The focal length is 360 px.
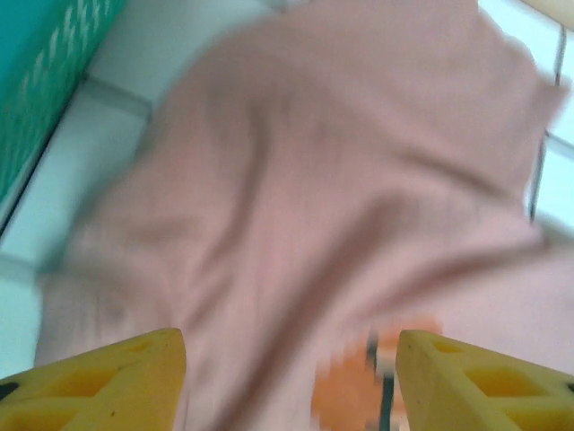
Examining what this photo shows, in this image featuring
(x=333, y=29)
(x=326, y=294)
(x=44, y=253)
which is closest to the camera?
(x=44, y=253)

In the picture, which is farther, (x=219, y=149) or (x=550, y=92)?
(x=550, y=92)

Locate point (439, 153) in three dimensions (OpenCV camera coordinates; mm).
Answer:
(103, -43, 237)

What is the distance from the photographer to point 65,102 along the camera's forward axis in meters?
0.181

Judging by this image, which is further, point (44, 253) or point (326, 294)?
point (326, 294)

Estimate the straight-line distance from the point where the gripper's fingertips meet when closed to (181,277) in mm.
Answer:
109

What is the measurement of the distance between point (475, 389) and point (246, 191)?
0.512ft

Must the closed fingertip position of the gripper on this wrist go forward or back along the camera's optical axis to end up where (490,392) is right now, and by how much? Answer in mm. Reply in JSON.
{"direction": "back", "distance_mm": 22}

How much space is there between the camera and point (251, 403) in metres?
0.188

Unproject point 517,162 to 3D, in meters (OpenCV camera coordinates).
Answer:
(0.168, -0.040, 0.253)

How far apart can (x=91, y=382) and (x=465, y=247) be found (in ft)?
0.744

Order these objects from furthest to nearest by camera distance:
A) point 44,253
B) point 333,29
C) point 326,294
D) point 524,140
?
point 524,140 > point 333,29 > point 326,294 > point 44,253

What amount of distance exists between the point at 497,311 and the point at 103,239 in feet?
0.804

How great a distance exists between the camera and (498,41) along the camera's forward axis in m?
0.263

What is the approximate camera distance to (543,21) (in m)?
0.277

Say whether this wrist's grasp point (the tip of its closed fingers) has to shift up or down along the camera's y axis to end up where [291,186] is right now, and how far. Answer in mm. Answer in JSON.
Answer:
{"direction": "up", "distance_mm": 53}

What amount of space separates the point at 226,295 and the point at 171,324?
3.1 cm

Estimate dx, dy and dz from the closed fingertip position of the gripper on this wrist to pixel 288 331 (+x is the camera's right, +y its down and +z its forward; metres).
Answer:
(0.000, 0.029, 0.103)

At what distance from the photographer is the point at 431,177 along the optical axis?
234 millimetres

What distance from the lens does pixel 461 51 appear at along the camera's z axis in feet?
0.829

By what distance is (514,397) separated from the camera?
0.200 feet

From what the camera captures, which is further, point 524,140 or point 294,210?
point 524,140

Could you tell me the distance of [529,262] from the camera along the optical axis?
0.804 ft

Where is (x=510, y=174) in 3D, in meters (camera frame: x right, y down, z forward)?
(0.161, -0.031, 0.250)

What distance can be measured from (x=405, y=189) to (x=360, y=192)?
0.107 feet

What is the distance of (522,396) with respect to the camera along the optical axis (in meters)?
0.063

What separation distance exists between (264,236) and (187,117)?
0.079 m
